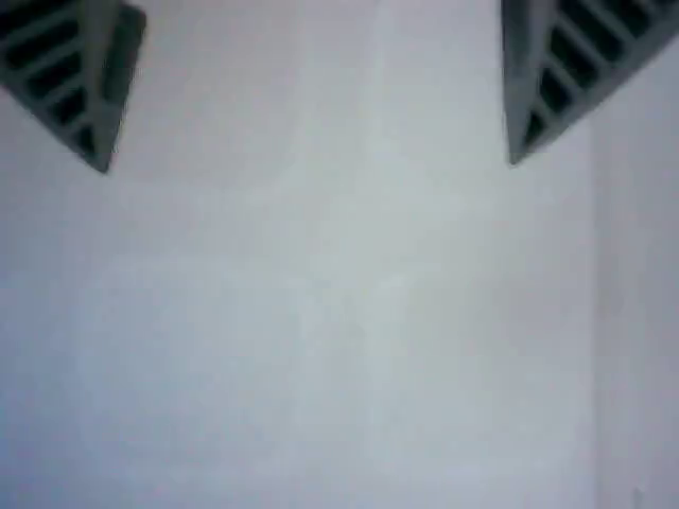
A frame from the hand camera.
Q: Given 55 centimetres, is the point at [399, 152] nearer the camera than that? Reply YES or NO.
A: YES
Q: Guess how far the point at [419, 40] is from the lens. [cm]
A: approximately 21.6 centimetres
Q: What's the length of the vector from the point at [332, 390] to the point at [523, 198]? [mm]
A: approximately 125 millimetres
